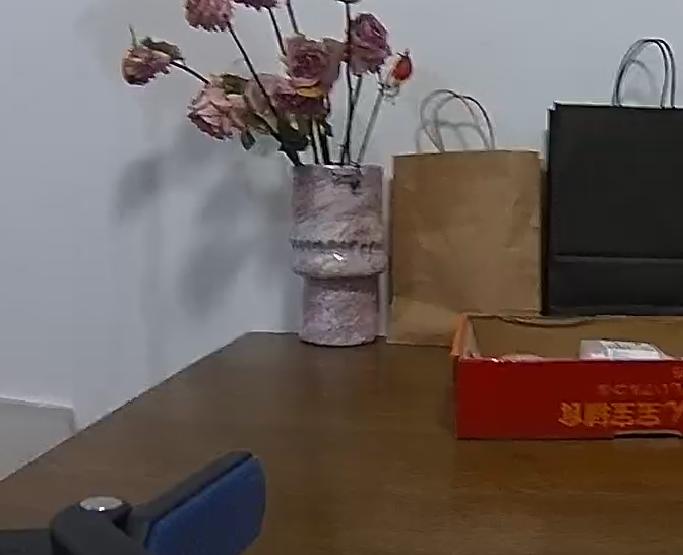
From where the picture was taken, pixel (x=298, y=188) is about 102 centimeters away.
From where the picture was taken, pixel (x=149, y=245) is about 120 centimeters away.
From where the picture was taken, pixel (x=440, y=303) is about 103 centimeters away.
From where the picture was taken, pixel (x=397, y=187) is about 107 centimeters away.
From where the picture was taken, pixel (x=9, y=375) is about 129 centimeters away.
